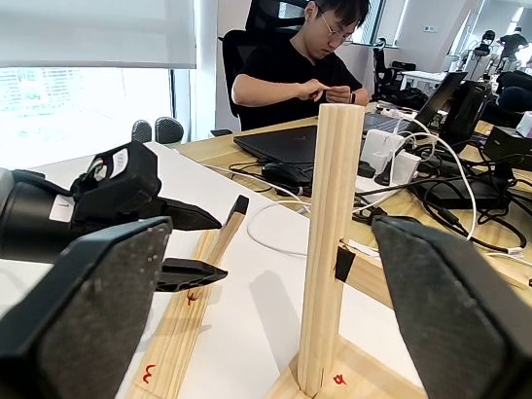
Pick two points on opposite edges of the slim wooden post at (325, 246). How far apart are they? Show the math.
True size ≈ 21.3 cm
Opposite edges: (308, 395), (342, 105)
Size in pixels = √((342 − 308)² + (395 − 105)²) = 292 px
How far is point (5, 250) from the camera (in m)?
0.174
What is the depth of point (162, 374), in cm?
25.1
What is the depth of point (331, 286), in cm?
21.1
